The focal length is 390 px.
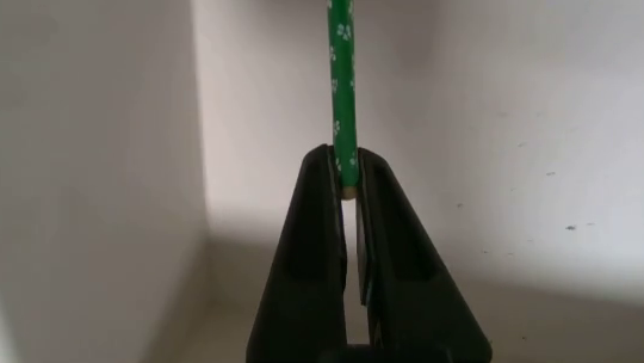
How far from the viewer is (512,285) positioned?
23.6 cm

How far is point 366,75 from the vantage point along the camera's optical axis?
0.20 m

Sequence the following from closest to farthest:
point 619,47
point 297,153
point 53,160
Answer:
point 53,160
point 619,47
point 297,153

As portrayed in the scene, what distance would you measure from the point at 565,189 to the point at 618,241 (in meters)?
0.04

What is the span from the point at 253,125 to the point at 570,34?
0.549 feet

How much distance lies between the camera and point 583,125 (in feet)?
0.65

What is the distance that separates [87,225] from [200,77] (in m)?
0.10

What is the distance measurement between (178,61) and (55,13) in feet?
0.24

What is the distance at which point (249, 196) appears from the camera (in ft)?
0.81

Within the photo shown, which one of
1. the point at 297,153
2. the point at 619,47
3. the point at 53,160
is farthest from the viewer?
the point at 297,153

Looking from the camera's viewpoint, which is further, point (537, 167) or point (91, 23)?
point (537, 167)

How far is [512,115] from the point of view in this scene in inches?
8.00

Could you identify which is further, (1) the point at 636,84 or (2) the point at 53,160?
(1) the point at 636,84

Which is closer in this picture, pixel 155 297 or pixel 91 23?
pixel 91 23

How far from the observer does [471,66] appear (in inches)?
7.66

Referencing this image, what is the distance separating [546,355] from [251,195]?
21.0 centimetres

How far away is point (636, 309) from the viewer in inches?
8.94

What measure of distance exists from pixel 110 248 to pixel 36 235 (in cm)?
3.9

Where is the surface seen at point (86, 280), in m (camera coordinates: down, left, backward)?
(0.041, 0.098, -0.160)

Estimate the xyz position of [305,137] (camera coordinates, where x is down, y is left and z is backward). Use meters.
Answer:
(-0.025, 0.009, -0.225)

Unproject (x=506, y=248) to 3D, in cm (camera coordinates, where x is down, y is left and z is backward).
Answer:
(3.9, -10.8, -23.0)

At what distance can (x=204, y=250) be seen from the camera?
0.827ft

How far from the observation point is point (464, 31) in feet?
0.61
